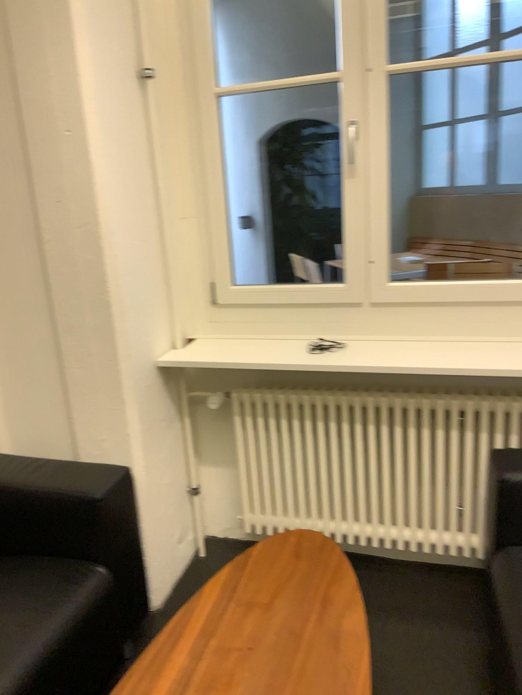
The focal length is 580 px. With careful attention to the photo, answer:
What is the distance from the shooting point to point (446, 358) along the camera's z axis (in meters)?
1.87

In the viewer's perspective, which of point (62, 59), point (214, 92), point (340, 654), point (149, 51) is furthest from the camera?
point (214, 92)

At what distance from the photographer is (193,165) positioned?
220cm

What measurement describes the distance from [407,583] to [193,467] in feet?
3.07

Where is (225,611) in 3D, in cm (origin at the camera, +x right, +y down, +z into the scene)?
(-9, 72, 153)

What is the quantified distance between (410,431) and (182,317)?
96 cm

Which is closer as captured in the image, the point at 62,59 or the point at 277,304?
the point at 62,59

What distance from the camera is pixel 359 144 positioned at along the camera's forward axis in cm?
201

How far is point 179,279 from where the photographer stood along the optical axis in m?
2.22

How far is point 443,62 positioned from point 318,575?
1667mm

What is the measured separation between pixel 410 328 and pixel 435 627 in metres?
1.03

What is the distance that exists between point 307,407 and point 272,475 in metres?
0.33

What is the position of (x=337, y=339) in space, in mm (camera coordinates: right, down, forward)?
(288, -2, 2166)

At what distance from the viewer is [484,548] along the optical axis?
218 cm

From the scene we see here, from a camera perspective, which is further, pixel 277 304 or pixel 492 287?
pixel 277 304

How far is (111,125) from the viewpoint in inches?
69.3

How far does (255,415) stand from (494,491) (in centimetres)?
93

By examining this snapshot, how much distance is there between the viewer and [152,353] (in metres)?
2.01

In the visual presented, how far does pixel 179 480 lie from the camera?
2.22 m

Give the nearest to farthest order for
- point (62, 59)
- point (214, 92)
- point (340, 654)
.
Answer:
1. point (340, 654)
2. point (62, 59)
3. point (214, 92)

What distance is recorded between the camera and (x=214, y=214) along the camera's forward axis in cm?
228

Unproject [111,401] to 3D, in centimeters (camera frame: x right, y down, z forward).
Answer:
(-50, 21, 197)
